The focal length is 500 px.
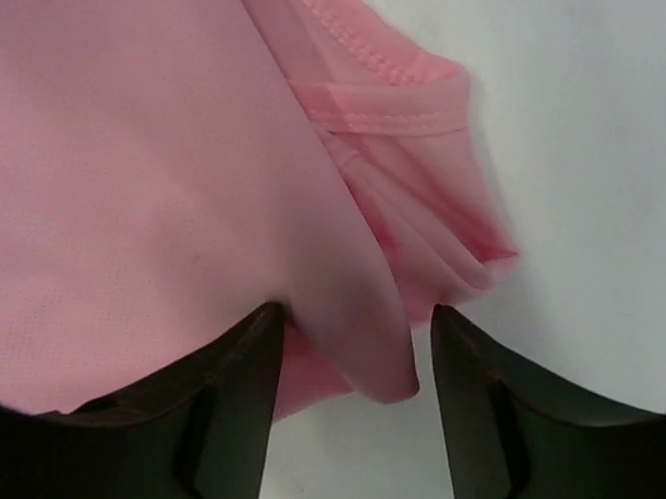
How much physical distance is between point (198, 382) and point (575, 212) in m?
0.12

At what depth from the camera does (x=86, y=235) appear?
14.6cm

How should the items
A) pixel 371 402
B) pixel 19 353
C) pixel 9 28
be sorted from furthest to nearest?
pixel 371 402, pixel 19 353, pixel 9 28

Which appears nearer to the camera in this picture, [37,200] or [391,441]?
[37,200]

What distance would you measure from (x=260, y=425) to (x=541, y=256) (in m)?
0.10

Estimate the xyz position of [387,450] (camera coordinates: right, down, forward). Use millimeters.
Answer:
(20, 74, 181)

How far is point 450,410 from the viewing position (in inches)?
4.71

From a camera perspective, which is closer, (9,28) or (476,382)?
(476,382)

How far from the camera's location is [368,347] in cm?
14.9

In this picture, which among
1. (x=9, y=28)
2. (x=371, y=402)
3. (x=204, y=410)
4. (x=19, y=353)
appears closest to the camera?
(x=204, y=410)

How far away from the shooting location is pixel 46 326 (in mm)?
152

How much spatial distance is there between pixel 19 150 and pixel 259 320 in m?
0.08

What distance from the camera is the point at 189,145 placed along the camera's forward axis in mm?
136

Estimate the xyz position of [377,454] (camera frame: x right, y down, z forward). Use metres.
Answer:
(0.016, 0.075, 0.181)

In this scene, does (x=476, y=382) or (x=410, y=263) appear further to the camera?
(x=410, y=263)

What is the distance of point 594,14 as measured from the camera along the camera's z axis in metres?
0.14

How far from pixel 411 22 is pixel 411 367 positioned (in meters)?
0.10

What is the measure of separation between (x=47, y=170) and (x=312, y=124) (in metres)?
0.07

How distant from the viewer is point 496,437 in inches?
3.15

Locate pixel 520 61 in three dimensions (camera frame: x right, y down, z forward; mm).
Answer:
(54, -55, 141)

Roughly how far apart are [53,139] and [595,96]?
15.6cm

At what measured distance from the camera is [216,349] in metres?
0.11

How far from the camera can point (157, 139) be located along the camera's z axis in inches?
5.38
